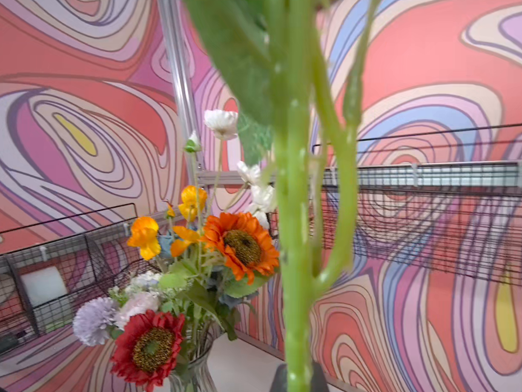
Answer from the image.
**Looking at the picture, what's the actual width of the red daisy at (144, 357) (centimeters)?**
It measures about 8.8 cm.

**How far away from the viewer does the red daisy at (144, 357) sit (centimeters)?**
Looks like 38.6 cm.

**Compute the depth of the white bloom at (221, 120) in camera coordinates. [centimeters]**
41.5 cm from the camera.

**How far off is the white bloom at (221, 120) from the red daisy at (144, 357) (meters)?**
Approximately 0.323 m.

